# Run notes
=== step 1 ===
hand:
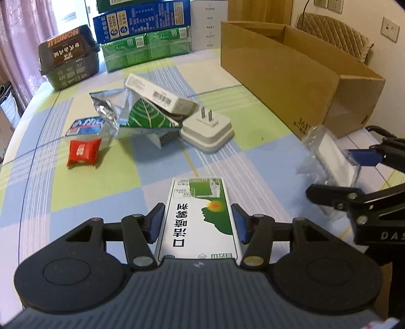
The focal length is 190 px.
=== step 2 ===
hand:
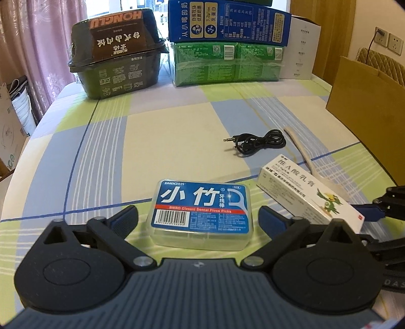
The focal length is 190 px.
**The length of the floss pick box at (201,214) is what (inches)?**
The longest visible dimension of the floss pick box at (201,214) is 3.2 inches.

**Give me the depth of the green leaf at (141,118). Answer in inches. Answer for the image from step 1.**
From the lens, the green leaf at (141,118) is about 8.9 inches away.

